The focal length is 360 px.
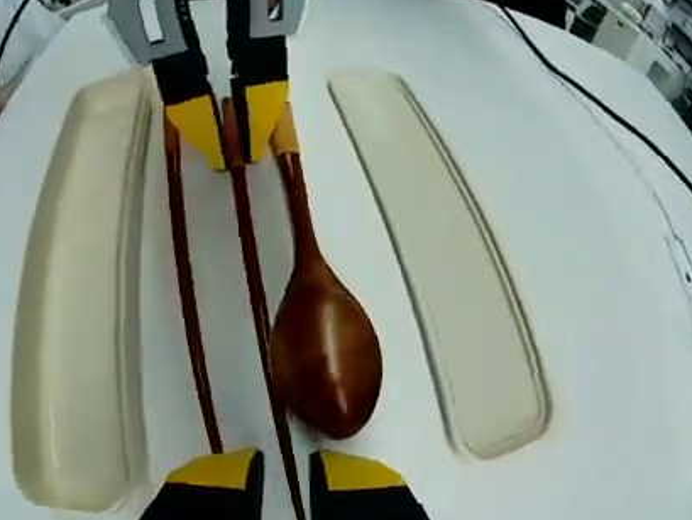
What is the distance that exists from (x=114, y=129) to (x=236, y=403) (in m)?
0.184

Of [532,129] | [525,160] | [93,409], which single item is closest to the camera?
[93,409]

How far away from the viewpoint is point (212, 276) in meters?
0.144

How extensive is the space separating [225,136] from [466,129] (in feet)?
0.511

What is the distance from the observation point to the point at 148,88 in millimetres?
204

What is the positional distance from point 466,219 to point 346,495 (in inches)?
5.82

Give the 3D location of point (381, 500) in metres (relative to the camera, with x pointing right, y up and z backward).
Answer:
(0.011, -0.059, -0.074)

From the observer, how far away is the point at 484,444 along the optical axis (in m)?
0.128

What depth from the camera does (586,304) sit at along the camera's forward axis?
0.173 meters

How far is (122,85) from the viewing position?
0.674 feet

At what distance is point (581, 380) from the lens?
150 mm

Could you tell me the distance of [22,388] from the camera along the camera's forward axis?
92mm

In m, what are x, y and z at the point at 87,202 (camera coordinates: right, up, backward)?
(-0.135, 0.034, -0.152)

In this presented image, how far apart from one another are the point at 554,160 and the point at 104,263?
0.977 feet

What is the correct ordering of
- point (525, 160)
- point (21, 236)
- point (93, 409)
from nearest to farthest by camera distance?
point (93, 409) < point (21, 236) < point (525, 160)

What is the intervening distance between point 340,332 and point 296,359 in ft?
0.062

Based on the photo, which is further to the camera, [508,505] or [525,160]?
[525,160]

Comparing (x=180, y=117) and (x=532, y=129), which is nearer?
(x=180, y=117)

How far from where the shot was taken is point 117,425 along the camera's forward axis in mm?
106

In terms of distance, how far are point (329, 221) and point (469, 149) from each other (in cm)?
11.3

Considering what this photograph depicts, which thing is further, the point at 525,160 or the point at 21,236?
the point at 525,160

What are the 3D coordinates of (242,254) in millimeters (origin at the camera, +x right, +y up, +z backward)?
(-45, 3, -152)

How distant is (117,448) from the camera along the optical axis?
10.2cm
